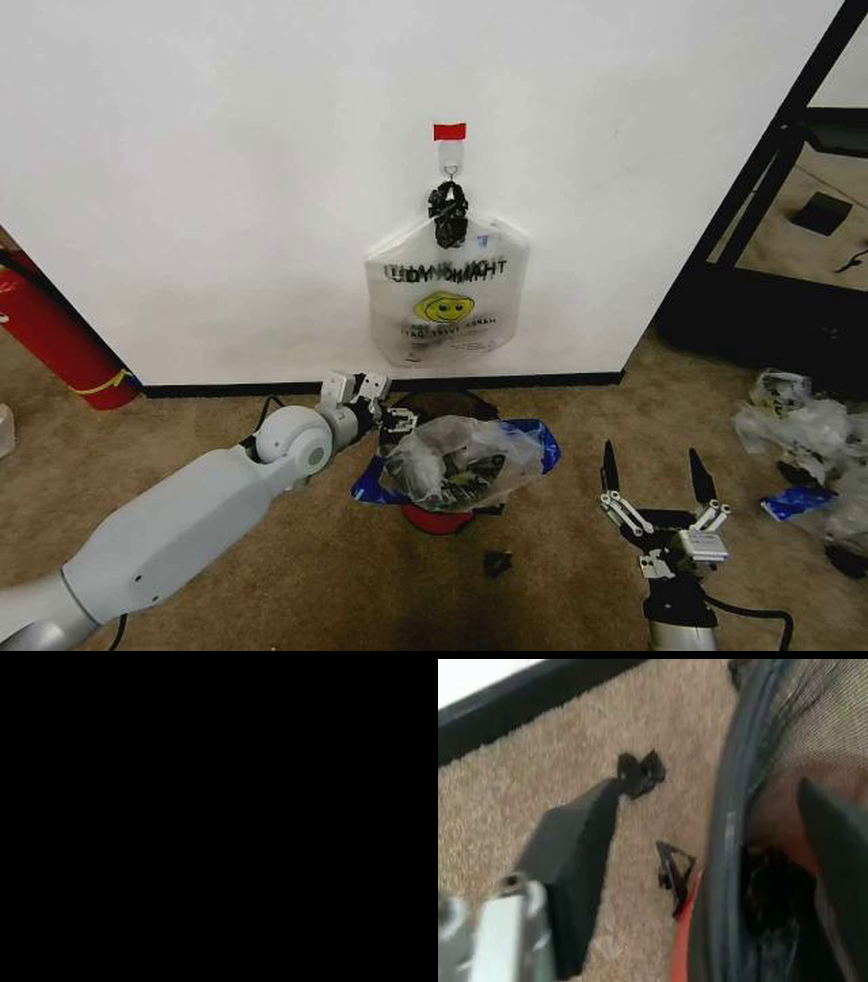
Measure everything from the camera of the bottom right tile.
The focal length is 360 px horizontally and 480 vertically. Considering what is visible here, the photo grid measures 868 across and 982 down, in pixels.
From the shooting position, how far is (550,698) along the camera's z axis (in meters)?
0.36

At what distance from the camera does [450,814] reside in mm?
338

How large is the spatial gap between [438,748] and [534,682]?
0.304ft

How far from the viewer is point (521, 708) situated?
0.35 metres

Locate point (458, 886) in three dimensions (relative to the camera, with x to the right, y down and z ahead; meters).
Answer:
(-0.165, 0.042, 0.324)

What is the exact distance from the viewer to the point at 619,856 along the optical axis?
1.141 ft

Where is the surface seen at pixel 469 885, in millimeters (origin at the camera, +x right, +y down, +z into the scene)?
(-157, 42, 325)

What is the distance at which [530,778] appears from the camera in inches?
13.96

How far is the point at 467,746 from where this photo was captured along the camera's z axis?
0.34 meters

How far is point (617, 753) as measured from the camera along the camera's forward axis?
37.4cm

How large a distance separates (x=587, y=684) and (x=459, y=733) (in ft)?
0.40

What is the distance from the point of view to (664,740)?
384 millimetres

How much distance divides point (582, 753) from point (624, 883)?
0.11m

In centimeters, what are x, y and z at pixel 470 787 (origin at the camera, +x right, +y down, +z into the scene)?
(-16.7, -2.3, 34.5)

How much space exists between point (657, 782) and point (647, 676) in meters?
0.10

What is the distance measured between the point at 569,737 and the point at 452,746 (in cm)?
10.3

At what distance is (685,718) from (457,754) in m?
0.22

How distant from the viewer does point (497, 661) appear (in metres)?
0.30
